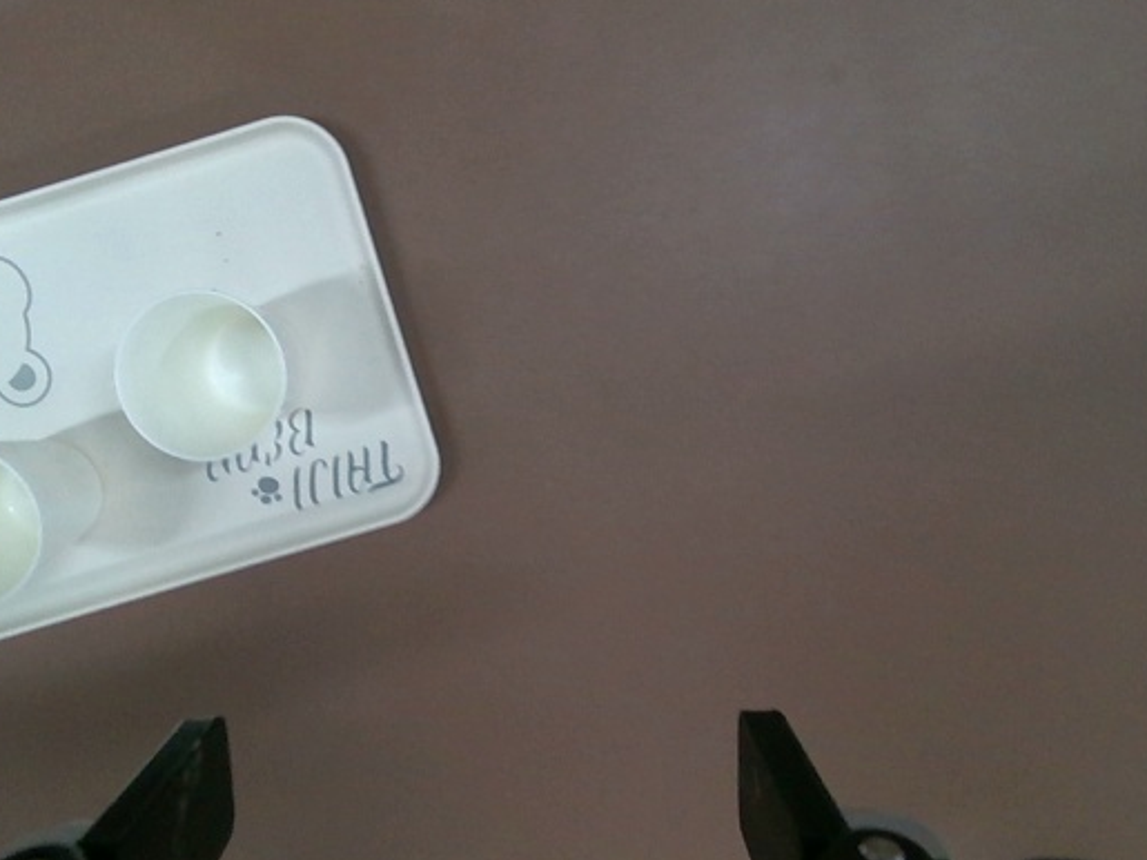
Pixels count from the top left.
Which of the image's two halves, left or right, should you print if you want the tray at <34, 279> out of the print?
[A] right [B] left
A
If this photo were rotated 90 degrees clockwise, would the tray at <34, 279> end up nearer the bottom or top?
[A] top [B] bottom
A
